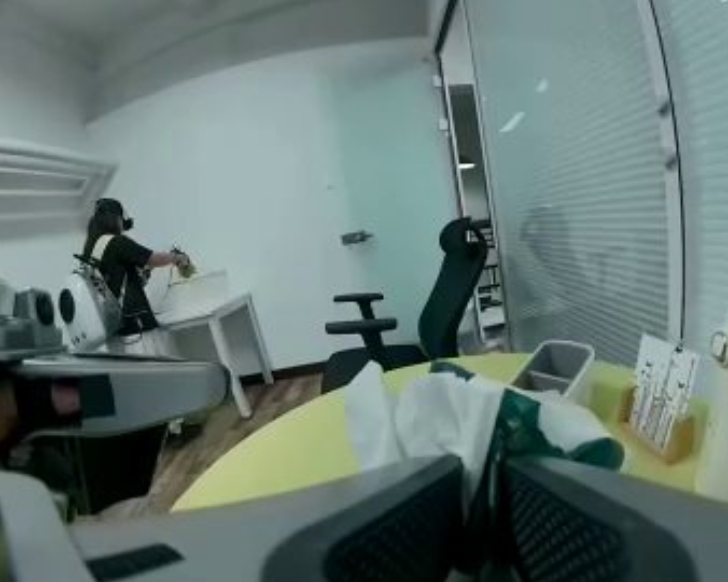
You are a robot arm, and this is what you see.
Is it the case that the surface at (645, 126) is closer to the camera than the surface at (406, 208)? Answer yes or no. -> Yes.
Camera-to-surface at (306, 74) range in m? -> 2.15 meters.
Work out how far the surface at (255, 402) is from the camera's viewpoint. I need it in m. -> 2.20 meters.
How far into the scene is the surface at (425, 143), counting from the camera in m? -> 2.11 meters.
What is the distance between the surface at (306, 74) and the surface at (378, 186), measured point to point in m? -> 0.97 meters.
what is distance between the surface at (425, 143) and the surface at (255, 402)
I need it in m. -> 2.07 meters.
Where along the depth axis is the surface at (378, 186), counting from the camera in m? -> 2.19 meters.
